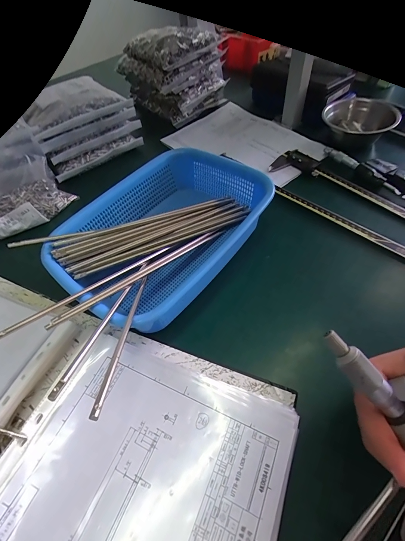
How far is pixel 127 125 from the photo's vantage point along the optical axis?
52.4 centimetres

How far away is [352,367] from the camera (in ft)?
0.583

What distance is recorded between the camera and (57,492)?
230mm

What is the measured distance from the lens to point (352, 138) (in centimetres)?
44.6

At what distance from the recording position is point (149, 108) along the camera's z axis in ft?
2.091

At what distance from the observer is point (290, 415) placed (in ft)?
0.795

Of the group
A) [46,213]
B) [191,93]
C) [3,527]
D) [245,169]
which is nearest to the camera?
[3,527]

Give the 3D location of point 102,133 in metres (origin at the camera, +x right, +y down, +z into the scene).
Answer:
(-0.195, -0.268, 0.523)

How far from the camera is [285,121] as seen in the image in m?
0.534

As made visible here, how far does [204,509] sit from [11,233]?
0.467 metres

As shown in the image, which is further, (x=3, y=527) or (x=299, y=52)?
(x=299, y=52)

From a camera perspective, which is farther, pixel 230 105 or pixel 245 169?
pixel 230 105

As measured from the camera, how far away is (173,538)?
20.6 cm

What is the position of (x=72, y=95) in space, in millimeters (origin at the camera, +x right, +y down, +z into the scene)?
(-233, -313, 480)

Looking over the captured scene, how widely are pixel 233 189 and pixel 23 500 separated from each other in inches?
16.84

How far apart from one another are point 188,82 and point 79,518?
682 millimetres

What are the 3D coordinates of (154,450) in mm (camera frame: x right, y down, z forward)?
(-43, 162, 241)

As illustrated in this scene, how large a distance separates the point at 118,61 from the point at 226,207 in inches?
18.70

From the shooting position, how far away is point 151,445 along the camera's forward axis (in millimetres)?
244

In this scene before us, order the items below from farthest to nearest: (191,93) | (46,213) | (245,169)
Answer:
1. (191,93)
2. (46,213)
3. (245,169)

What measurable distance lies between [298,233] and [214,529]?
0.377 m

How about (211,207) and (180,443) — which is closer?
(180,443)

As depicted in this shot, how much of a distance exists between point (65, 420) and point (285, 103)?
0.592 metres
